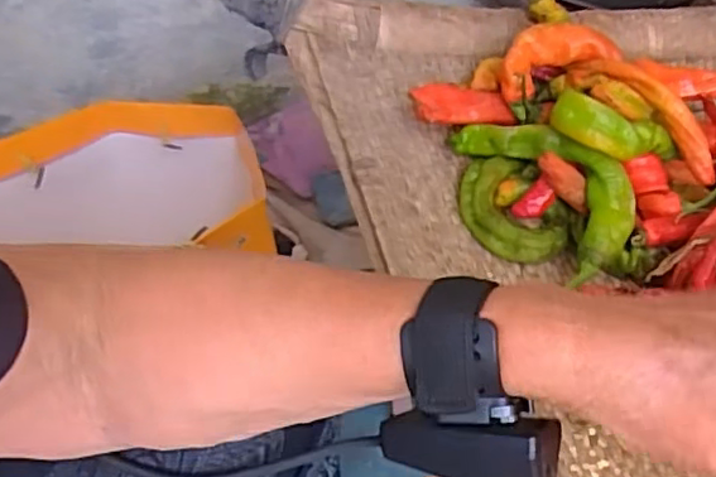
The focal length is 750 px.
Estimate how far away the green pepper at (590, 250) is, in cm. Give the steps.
Edges: (467, 125), (606, 267)
Real size ≈ 12.8 cm
Size in the image = √((606 - 467)² + (267 - 125)²) = 199 px
Depth = focal length × real size / size in the image = 750 × 12.8 / 199 = 48.2 cm
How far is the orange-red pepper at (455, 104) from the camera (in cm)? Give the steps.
Edges: (412, 104), (508, 105)
Real size ≈ 6.5 cm
Size in the image = √((508 - 412)² + (105 - 104)²) = 96 px
Depth = focal length × real size / size in the image = 750 × 6.5 / 96 = 50.8 cm
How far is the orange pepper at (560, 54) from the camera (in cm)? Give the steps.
Edges: (502, 95), (617, 46)
Real size ≈ 8.4 cm
Size in the image = √((617 - 502)² + (95 - 46)²) = 125 px
Depth = focal length × real size / size in the image = 750 × 8.4 / 125 = 50.4 cm
